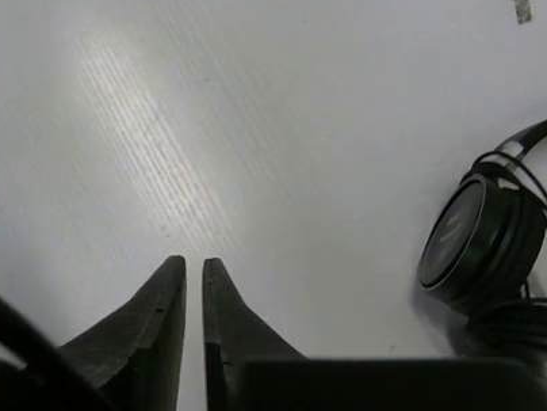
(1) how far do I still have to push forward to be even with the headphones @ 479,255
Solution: 54 mm.
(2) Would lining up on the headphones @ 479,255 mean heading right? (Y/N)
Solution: Y.
